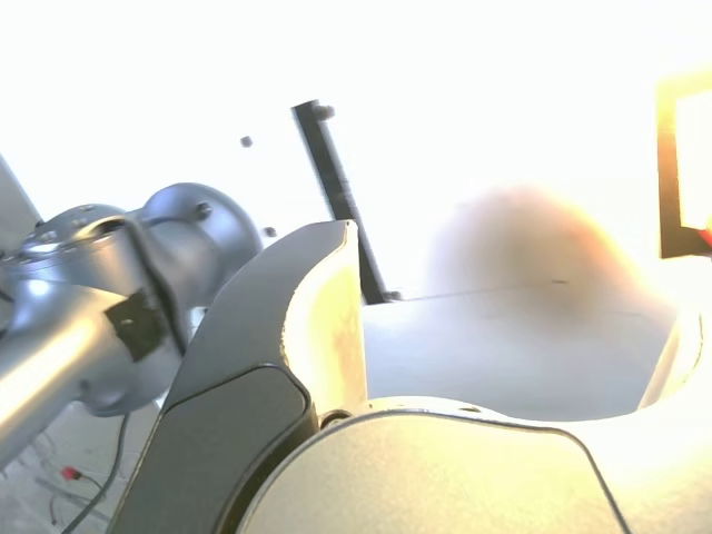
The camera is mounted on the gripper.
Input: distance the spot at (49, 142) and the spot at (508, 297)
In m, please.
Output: About 0.376 m apart.
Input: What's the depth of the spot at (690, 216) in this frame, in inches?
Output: It's about 9.4 in away.
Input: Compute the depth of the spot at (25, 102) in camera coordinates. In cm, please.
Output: The camera is 33.7 cm from the spot at (25, 102).
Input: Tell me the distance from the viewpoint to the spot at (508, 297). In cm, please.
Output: It's about 29.4 cm away.
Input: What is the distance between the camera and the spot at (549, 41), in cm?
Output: Close to 22.2 cm.
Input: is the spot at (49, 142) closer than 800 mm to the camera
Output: Yes
